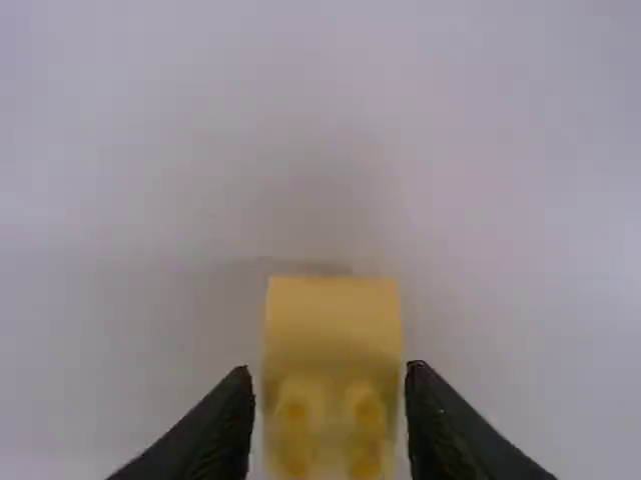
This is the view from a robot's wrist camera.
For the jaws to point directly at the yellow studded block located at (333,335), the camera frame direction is up.
